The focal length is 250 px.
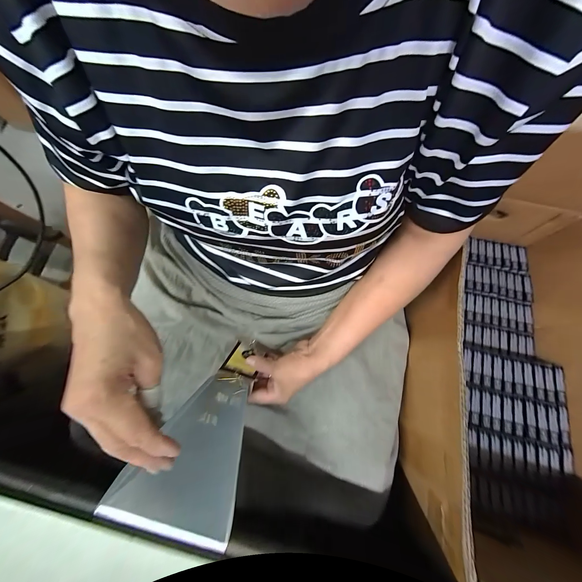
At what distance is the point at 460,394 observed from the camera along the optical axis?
0.257m

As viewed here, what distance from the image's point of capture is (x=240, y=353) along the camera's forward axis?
1.282ft

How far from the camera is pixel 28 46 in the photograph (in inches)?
6.06

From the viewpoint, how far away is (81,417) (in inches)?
6.51

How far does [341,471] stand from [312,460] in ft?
0.133

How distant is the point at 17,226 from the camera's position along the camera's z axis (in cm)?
97.8

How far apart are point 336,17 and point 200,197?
0.138m

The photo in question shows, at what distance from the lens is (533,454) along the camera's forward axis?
0.452 meters

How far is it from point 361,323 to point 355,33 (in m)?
0.262

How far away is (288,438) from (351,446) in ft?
0.299

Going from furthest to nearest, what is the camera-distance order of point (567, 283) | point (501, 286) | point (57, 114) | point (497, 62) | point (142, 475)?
1. point (501, 286)
2. point (567, 283)
3. point (142, 475)
4. point (57, 114)
5. point (497, 62)

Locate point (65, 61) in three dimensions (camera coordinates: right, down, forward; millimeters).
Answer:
(-144, -147, 158)

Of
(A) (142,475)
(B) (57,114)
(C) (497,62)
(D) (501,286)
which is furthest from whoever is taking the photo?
(D) (501,286)

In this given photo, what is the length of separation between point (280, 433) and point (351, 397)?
0.394 feet

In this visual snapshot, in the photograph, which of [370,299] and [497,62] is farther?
[370,299]

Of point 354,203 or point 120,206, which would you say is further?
point 120,206

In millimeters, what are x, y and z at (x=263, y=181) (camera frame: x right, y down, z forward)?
(-21, -82, 186)

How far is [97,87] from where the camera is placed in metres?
0.166

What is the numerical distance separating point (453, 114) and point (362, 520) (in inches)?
16.20

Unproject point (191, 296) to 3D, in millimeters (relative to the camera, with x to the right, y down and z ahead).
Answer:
(-162, 8, 401)

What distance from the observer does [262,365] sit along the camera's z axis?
355 mm

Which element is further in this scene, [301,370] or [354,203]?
[301,370]

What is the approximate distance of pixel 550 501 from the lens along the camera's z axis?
1.408 feet
